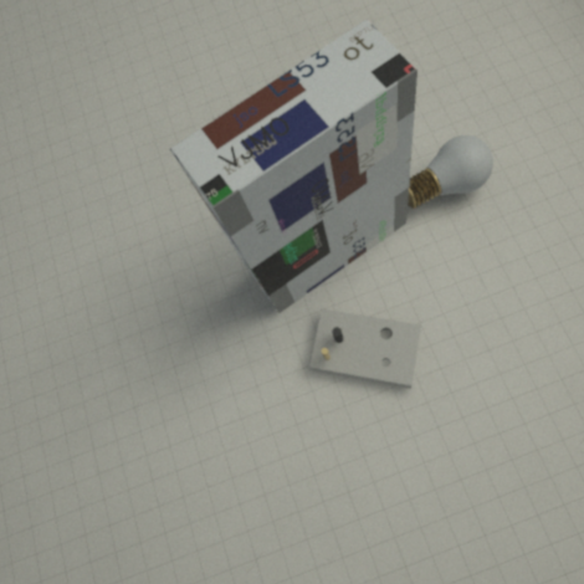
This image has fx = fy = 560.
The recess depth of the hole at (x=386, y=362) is 0.4 centimetres.
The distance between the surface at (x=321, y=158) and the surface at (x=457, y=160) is 17.5 centimetres.
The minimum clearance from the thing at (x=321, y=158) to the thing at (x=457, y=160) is 0.7 centimetres.
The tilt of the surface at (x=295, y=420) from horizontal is 0 deg.
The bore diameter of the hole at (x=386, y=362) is 0.7 centimetres.
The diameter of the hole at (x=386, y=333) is 1.0 centimetres.
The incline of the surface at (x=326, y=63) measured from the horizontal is 0 deg.
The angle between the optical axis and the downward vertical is 21 deg.
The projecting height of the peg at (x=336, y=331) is 2.2 centimetres.
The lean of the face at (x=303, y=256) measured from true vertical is 0 deg.
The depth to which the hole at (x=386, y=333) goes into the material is 0.7 centimetres.
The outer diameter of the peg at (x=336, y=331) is 0.7 centimetres.
